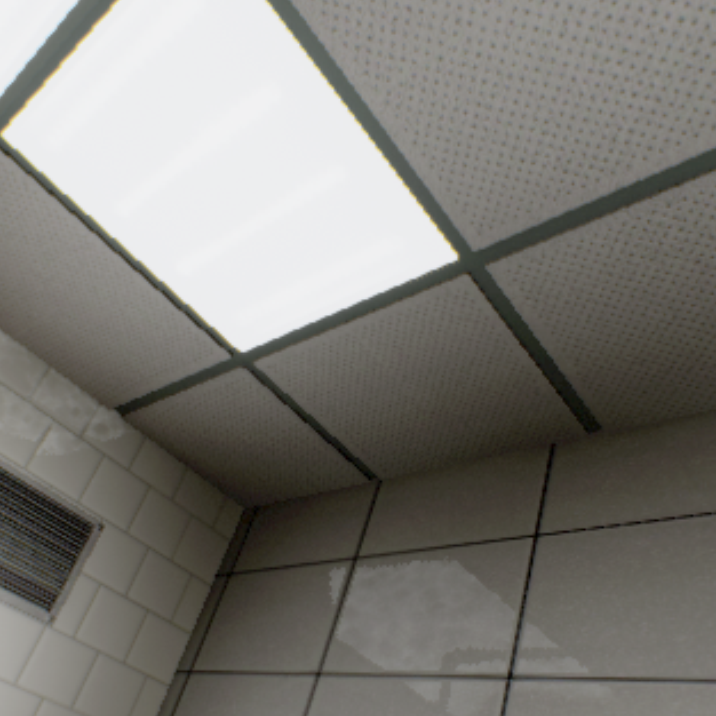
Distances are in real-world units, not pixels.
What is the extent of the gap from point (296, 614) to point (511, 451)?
3.53 ft

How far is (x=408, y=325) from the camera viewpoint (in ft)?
7.67

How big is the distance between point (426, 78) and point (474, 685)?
1.62 m

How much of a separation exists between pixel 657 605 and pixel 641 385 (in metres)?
0.68

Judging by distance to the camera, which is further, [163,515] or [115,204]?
[163,515]

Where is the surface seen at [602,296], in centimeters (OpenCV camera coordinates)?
(66, -15, 203)

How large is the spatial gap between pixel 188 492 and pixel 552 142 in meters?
2.36

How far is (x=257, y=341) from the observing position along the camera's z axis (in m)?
2.62

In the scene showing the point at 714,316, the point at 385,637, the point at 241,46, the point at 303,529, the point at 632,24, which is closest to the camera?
the point at 632,24

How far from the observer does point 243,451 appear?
10.6ft

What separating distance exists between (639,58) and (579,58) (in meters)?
0.12

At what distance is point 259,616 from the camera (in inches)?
117

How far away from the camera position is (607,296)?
2.03 metres

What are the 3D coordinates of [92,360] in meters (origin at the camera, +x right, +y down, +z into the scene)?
(-1.06, 0.03, 3.01)

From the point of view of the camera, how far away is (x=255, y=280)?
239 cm

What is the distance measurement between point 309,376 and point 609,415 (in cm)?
104

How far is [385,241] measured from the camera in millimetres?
2123

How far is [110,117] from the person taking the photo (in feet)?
6.89

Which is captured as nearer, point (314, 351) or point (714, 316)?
point (714, 316)

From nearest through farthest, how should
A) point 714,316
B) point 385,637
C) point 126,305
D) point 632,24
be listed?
point 632,24 → point 714,316 → point 385,637 → point 126,305

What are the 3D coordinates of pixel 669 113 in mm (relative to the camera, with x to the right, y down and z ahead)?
(652, -491, 1649)

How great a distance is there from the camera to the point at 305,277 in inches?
91.3

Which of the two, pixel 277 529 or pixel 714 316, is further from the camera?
pixel 277 529
